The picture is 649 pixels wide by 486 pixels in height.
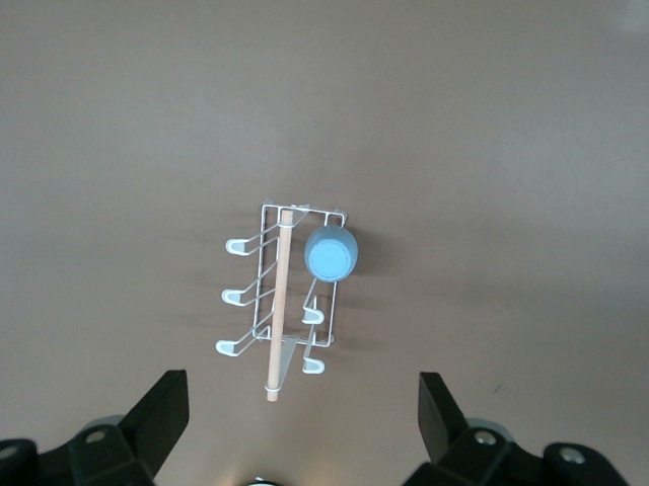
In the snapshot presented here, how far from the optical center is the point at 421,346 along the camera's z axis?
2.195ft

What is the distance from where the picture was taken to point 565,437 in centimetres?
68.0

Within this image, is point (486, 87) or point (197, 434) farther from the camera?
point (197, 434)

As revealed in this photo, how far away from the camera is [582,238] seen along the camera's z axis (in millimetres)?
616

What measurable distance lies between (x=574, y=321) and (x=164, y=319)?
27.46 inches

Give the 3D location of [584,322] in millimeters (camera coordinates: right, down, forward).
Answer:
(422, 124, 640)

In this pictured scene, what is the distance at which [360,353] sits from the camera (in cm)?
68.0

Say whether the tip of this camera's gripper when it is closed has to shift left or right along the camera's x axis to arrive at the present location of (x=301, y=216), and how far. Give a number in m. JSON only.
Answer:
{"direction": "left", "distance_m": 0.032}

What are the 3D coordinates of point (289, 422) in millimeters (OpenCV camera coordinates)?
(-70, 321, 716)

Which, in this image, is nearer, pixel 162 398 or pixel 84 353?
pixel 162 398

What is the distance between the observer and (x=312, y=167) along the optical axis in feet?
2.057

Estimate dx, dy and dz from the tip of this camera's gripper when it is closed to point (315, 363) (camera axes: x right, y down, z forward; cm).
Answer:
(-0.5, 9.2, 35.4)

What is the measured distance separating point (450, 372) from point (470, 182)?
32.2cm

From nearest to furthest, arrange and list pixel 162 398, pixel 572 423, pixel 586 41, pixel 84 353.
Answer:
1. pixel 162 398
2. pixel 586 41
3. pixel 572 423
4. pixel 84 353

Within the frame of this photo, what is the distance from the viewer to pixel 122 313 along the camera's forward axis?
70.0 cm

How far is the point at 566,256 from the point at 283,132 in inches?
19.38

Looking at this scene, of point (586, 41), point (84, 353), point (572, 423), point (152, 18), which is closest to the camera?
point (586, 41)

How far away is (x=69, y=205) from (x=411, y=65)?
0.609m

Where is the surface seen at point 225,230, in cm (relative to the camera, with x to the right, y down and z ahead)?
(-17.1, -2.8, 65.7)

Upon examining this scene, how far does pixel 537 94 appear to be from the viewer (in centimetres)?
58.2

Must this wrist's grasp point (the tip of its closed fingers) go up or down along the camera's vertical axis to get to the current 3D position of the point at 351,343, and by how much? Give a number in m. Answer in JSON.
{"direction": "down", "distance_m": 0.104}

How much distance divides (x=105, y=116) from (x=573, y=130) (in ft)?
2.412

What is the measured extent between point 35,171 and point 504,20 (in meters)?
0.785

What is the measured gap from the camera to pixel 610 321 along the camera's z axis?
0.637 m

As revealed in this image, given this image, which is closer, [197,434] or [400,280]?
[400,280]

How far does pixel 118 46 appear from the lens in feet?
2.017

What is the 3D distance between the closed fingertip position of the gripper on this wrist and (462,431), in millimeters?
71
